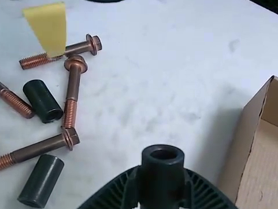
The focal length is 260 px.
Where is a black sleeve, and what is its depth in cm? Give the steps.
Location: (162, 190)
Endpoints: (137, 188), (185, 186)
Apparent size = sqrt((185 - 137)^2 + (188 - 186)^2) = 48 px
Actual size: about 2.2 cm
Distance from the camera = focal length * actual size / apparent size = 260 * 2.2 / 48 = 11.9 cm
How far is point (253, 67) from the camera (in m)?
0.319
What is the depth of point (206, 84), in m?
0.285
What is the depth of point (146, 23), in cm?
31.7
